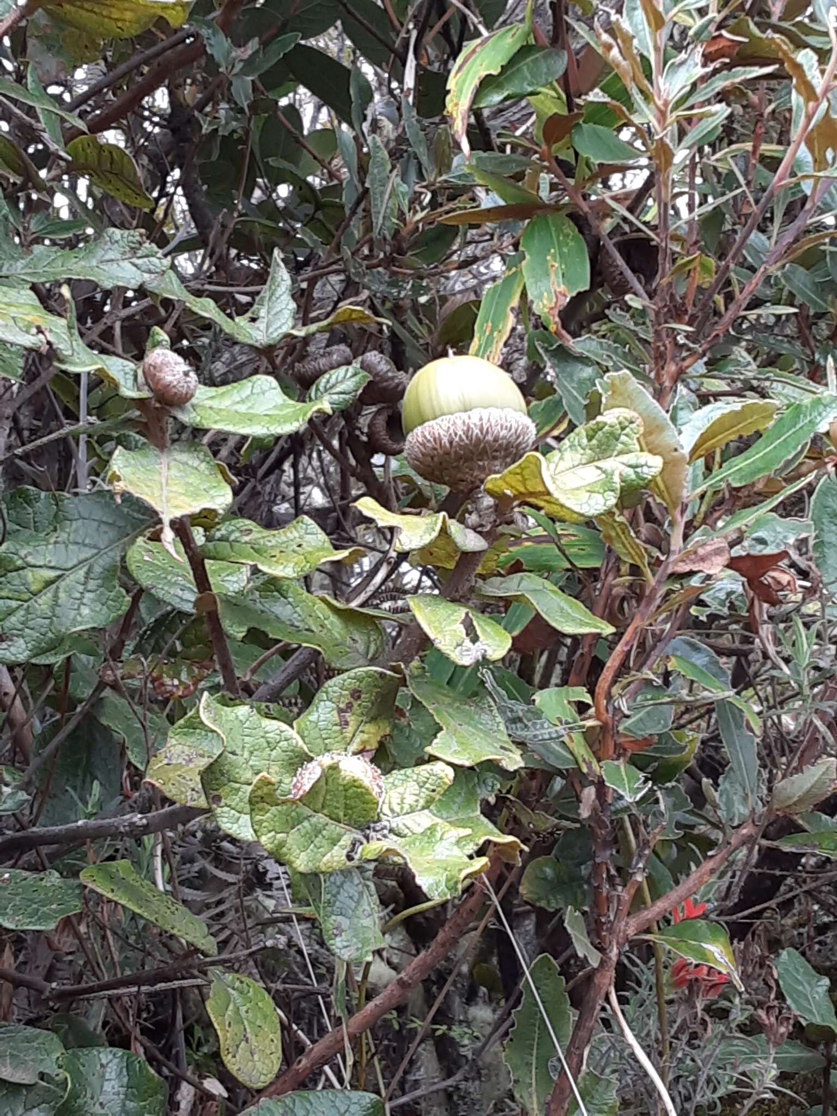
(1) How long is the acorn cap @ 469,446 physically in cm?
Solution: 3.3
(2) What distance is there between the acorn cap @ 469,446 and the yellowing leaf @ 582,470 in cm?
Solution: 3.8
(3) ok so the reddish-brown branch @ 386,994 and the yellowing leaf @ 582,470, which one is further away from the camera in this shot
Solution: reddish-brown branch
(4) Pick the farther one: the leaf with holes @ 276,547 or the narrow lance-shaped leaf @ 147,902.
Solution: narrow lance-shaped leaf
